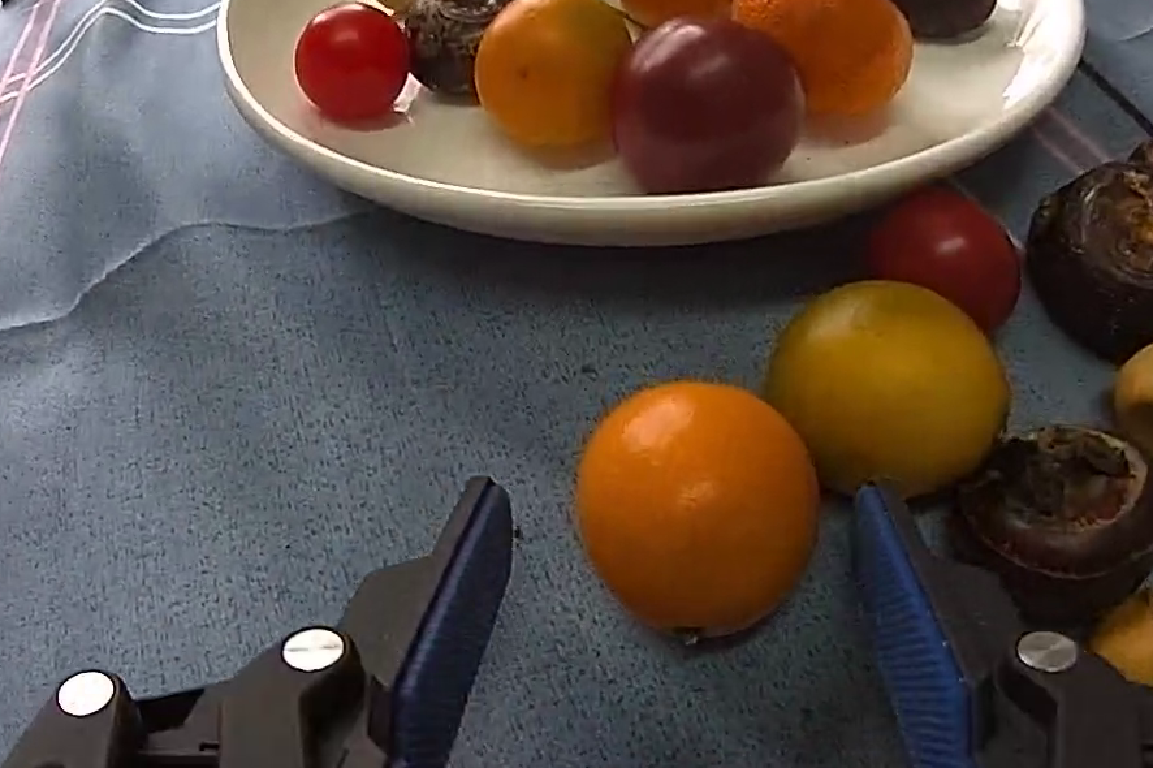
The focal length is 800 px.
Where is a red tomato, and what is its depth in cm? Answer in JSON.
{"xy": [949, 250], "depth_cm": 14.5}
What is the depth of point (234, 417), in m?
0.148
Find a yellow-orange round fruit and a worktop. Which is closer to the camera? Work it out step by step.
Yellow-orange round fruit: pixel (886, 384), depth ≈ 12.0 cm
Worktop: pixel (77, 434), depth ≈ 14.4 cm
Compare the depths: 12.0 < 14.4
Closer: yellow-orange round fruit
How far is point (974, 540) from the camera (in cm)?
12.1
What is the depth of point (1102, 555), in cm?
10.8
